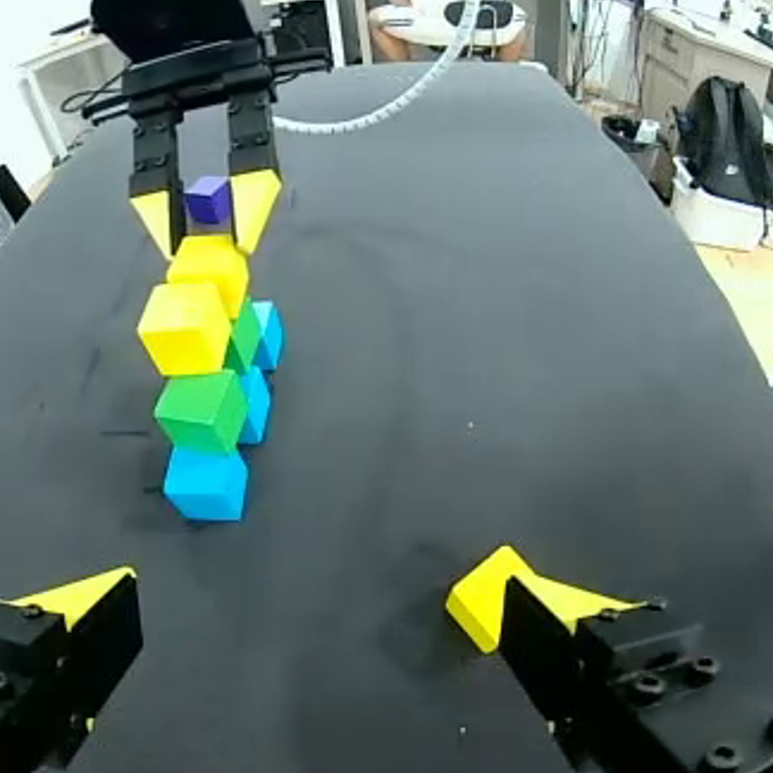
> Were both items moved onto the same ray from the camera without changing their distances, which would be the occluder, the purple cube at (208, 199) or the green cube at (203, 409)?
the green cube
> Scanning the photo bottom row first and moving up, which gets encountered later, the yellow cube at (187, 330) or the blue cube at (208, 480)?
the yellow cube
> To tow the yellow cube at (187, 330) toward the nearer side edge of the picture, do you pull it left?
yes
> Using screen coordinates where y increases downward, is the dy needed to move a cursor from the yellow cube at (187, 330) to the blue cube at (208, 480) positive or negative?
positive
